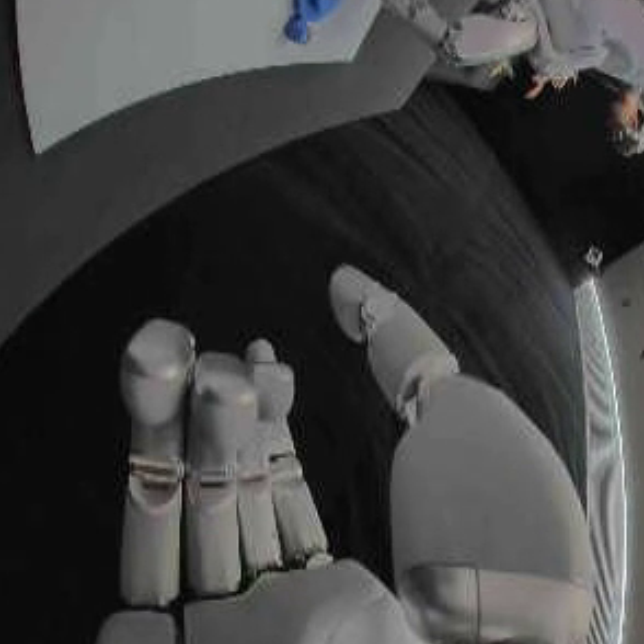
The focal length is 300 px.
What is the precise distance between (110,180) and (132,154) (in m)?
0.03

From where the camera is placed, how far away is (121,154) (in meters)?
0.20

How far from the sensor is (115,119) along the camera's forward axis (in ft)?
0.57

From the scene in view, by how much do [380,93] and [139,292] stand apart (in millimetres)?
547

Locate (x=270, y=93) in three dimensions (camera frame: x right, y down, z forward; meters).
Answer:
(-0.060, -0.216, 0.312)

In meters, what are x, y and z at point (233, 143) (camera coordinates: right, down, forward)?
(-0.104, -0.173, 0.326)

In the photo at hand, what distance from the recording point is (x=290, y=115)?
0.38m

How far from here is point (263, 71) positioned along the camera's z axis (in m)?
0.27

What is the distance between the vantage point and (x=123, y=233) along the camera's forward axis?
0.26 meters

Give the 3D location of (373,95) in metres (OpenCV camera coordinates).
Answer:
(0.097, -0.369, 0.537)

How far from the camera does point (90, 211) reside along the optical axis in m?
0.20

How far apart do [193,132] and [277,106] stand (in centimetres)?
12.5

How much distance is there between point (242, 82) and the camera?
0.858ft

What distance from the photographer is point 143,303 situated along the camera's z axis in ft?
0.86

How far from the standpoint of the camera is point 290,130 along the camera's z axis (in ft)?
1.35
